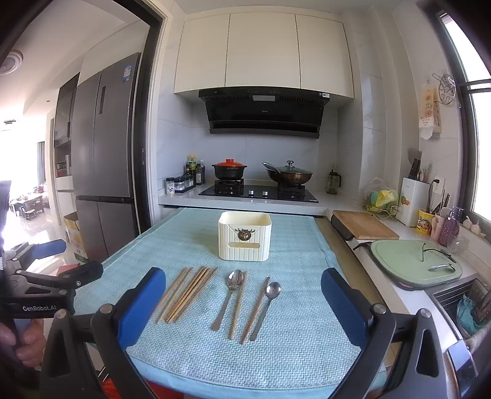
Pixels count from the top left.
Estimate how far from the lens the cream utensil box at (244, 233) is. (Unit: centimetres) Digits only.
Answer: 55.2
width of the red-lidded pot (centimetres)? Digits only.
Answer: 20.3
Let's figure out how wide the cream utensil box at (244, 233) is. (Unit: centimetres) Digits only.
Answer: 15.7
depth of the spoon at (273, 290)
(Unit: centimetres) Digits only.
Answer: 42.9
Find the distance between the fridge and the camera. (Unit: centimetres) Digits only.
Answer: 92.9
